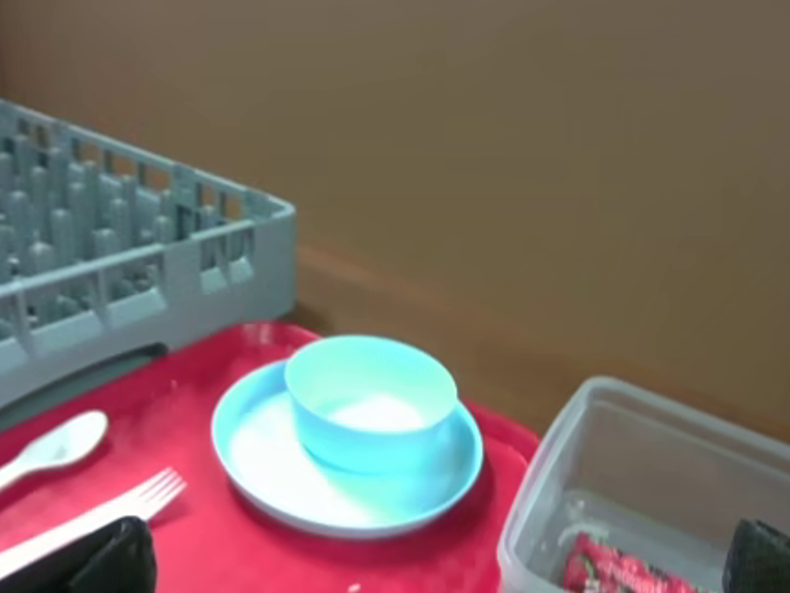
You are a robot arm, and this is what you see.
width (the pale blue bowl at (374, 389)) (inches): 4.3
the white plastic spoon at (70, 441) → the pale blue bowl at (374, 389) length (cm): 20.4
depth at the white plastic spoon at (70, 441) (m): 0.365
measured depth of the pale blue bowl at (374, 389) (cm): 46.4
